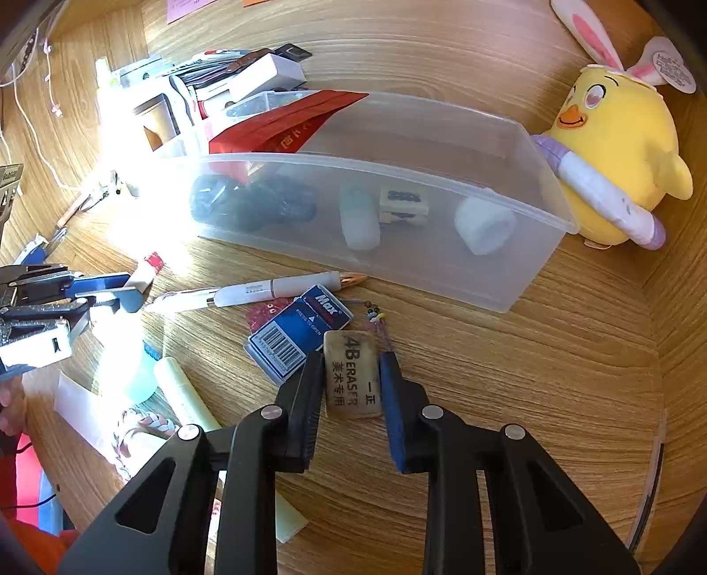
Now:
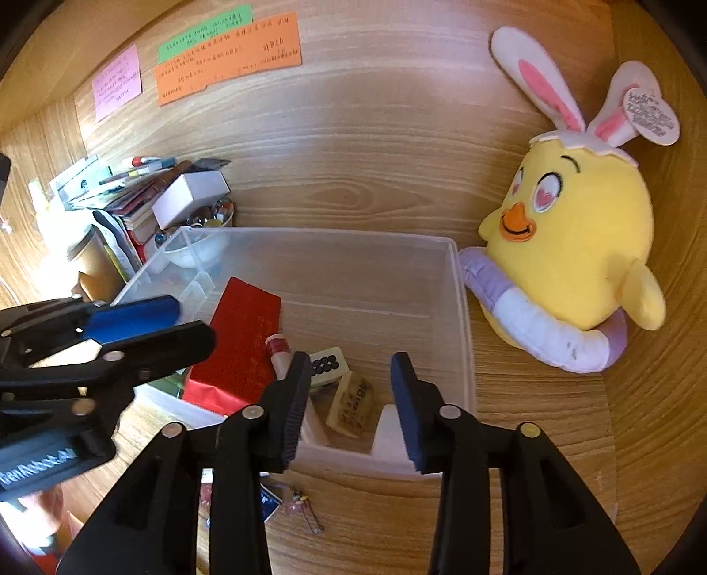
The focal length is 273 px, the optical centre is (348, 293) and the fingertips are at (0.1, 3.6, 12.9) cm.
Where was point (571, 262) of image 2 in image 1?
[616, 141]
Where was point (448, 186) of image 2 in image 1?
[511, 101]
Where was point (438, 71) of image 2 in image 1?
[506, 10]
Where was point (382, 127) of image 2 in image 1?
[455, 42]
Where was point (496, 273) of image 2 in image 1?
[559, 143]
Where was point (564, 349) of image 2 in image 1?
[619, 203]
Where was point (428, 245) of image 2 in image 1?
[499, 125]
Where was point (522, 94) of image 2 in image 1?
[575, 41]
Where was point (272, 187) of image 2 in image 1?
[350, 79]
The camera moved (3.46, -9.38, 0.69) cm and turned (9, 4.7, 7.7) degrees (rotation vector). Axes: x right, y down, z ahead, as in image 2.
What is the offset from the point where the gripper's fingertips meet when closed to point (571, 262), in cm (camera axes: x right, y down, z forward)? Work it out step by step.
In image 1: (616, 141)
Lens distortion: too large to triangulate
Depth by eye ≈ 11.8 cm
Right of the camera ≈ 12.9 cm
Down from the camera ≈ -1.7 cm
Offset = (right, down, depth) - fingertips = (12.9, -1.7, 11.8) - (0.1, 3.6, 12.9) = (12.8, -5.3, -1.1) cm
Would the fingertips close on that exact spot? no
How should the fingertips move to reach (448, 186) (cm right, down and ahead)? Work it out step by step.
In image 1: (511, 101)
Lens distortion: too large to triangulate
Depth by eye ≈ 24.9 cm
Right of the camera ≈ 10.2 cm
Down from the camera ≈ -10.8 cm
Offset = (right, down, depth) - fingertips = (10.2, -10.8, 24.9) - (0.1, 3.6, 12.9) = (10.1, -14.4, 12.0) cm
Would the fingertips close on that exact spot? no
